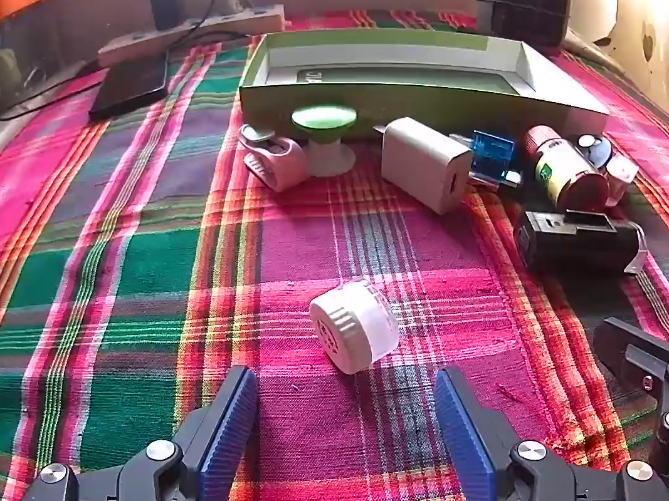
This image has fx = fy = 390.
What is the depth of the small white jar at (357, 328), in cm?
12.1
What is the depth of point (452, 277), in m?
0.156
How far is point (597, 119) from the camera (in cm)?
20.5
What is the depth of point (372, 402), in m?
0.121
